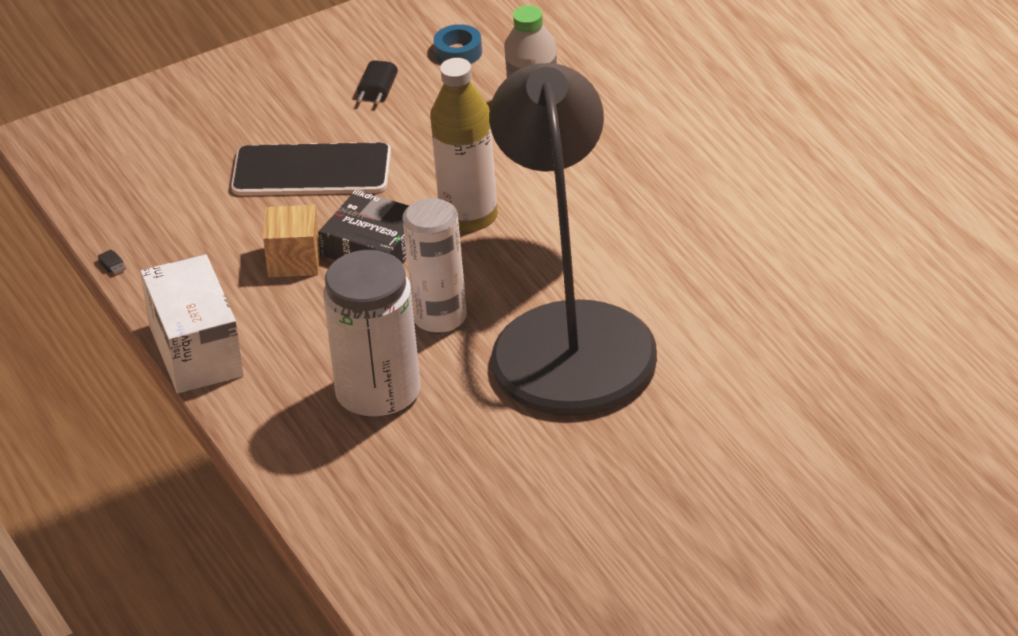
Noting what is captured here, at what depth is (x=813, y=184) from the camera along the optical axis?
13.163ft

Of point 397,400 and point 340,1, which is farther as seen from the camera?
point 340,1

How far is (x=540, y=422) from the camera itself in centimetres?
376.3

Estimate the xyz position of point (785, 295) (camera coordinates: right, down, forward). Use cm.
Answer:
(27.2, -2.2, 388.3)

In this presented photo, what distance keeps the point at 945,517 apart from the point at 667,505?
0.256 m

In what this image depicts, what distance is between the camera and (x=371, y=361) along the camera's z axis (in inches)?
146.88

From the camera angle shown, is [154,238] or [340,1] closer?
[154,238]

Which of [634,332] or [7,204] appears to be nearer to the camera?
[634,332]

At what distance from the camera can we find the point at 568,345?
381.8cm

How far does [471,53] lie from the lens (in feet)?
13.769

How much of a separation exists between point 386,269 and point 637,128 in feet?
1.578

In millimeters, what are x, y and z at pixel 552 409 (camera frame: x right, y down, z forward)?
(41, 88, 3761)

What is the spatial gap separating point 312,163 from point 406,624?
0.682 m

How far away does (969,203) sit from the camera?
3973 millimetres

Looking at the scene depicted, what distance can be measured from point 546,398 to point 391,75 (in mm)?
553

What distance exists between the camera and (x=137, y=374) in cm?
520.0

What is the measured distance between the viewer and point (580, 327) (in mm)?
3837
